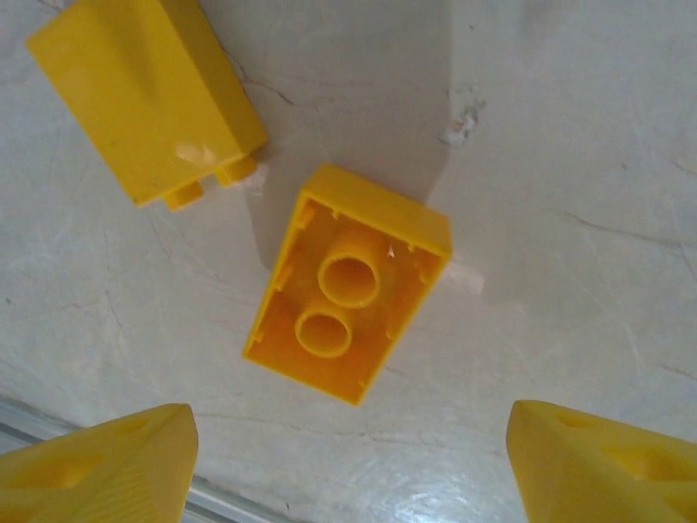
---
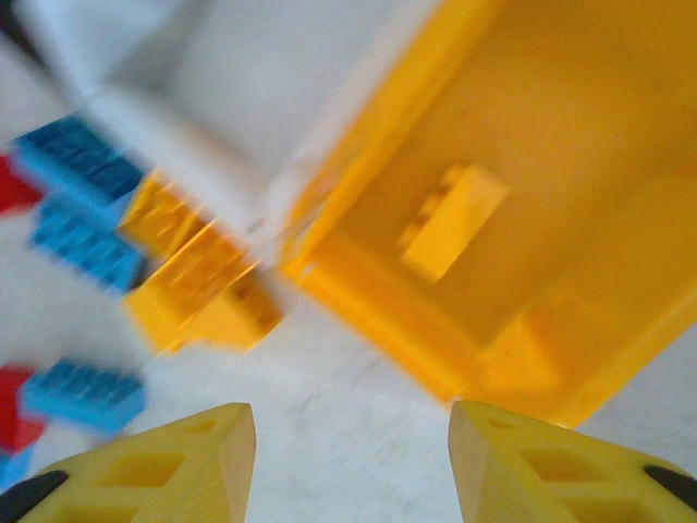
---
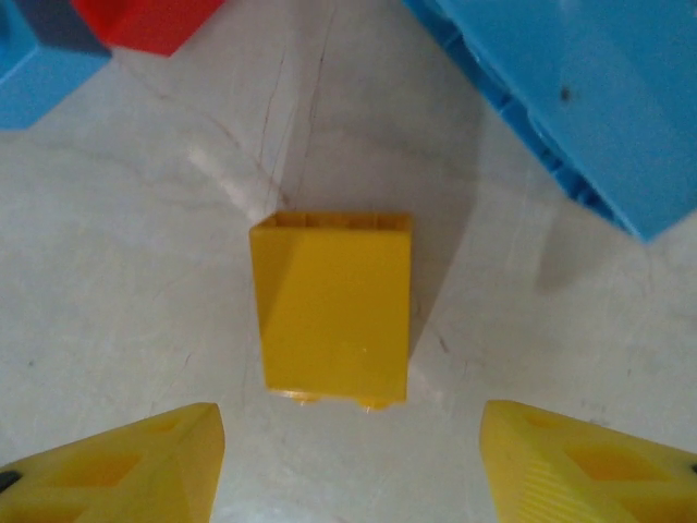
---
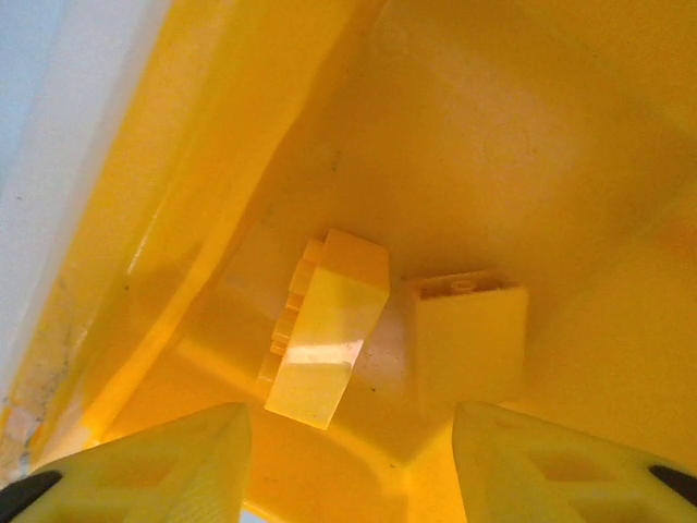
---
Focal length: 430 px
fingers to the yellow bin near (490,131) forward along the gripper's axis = 5.5 cm
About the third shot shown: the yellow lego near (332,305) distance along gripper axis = 0.6 cm
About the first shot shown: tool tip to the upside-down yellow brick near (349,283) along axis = 1.6 cm
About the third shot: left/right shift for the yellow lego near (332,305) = left by 0.4 cm
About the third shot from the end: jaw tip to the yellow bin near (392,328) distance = 9.9 cm
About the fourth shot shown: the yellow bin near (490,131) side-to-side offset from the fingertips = right by 3.9 cm
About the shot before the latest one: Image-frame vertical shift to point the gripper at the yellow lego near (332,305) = up
